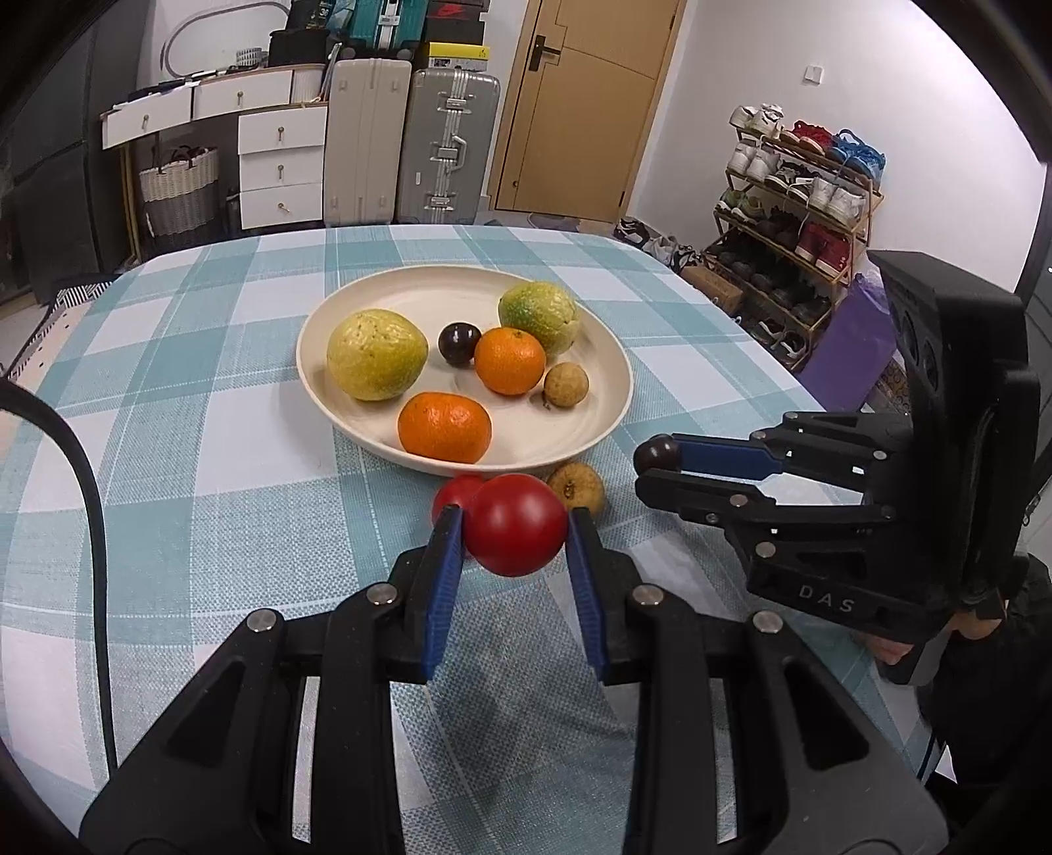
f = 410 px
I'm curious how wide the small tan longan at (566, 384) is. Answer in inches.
approx. 1.2 in
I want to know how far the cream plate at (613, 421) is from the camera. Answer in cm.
approx. 23.2 cm
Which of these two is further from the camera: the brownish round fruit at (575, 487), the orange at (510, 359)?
the orange
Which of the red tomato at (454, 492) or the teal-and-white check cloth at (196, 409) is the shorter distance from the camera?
the red tomato
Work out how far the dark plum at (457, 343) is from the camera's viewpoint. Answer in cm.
approx. 26.6 cm
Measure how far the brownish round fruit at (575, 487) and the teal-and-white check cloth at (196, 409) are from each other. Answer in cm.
approx. 24.2 cm
